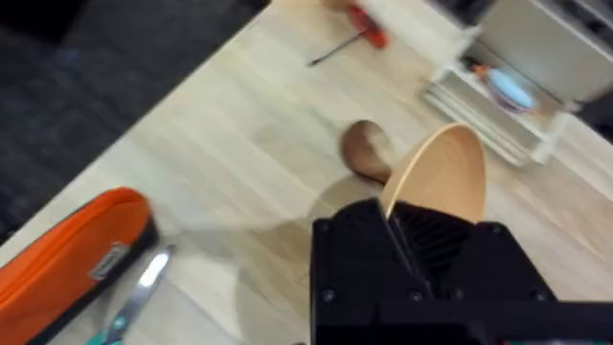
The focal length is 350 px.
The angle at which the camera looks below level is 71°.
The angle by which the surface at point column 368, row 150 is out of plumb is 86°.
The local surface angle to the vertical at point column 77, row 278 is 19°.
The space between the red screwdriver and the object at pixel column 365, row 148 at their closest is 4.1 inches.
